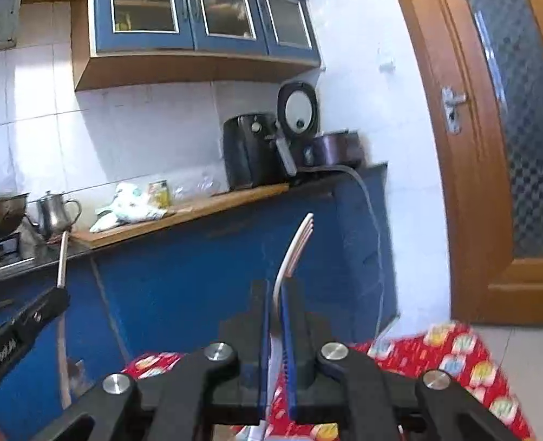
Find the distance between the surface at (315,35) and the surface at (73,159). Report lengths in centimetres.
127.5 cm
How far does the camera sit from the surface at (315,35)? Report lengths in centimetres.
149.1 cm
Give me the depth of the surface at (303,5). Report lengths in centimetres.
143.6 cm
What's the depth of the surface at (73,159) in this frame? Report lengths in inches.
41.1 in
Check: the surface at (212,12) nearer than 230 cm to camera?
Yes
